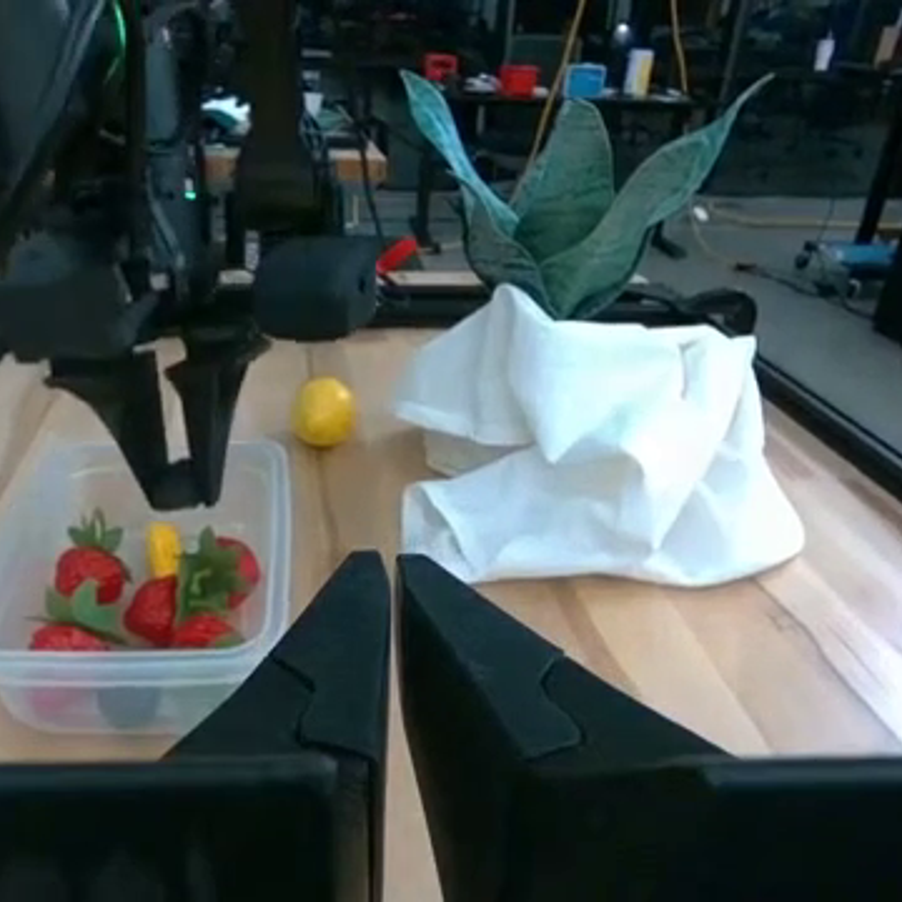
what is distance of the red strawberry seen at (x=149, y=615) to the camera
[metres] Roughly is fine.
0.33 m
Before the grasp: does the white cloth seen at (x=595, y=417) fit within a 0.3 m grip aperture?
yes
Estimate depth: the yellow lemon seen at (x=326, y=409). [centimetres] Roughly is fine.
51 cm
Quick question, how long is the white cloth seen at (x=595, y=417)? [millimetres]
178 mm
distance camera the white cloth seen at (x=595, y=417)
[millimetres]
410 mm
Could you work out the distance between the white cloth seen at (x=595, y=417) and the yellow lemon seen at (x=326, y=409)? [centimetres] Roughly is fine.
17 cm
